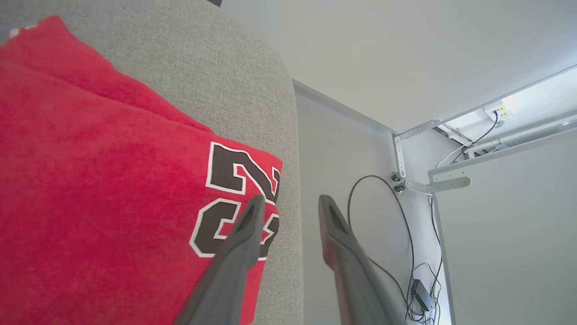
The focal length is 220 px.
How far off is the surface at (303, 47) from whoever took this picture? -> 66.3 cm
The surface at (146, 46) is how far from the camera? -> 22.5 cm
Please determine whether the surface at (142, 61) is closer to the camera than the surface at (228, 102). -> yes
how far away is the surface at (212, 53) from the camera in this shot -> 28.1 cm
